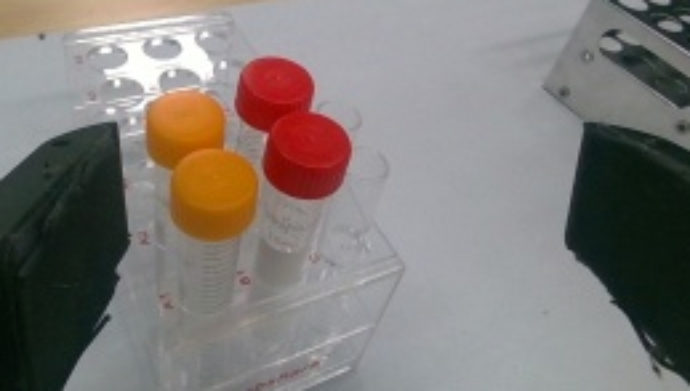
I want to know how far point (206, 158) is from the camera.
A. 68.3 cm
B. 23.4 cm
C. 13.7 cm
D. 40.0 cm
C.

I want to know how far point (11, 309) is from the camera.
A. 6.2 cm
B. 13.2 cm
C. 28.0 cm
A.

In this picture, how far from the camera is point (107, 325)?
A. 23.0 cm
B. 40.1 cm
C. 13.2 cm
A.

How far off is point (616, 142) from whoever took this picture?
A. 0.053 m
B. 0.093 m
B.

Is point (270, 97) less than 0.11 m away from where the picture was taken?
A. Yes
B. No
B.

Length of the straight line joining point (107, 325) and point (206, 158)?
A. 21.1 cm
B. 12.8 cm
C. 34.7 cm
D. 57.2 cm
B.

